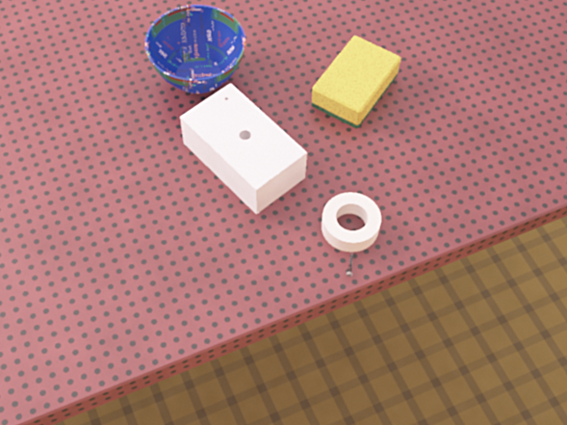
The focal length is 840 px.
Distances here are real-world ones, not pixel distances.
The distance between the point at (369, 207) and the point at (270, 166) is 105 mm.
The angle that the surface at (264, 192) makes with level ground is 90 deg.
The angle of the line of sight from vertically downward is 32 deg.
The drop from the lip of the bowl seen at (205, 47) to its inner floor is 52 mm.
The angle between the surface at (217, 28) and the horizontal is 65 deg.
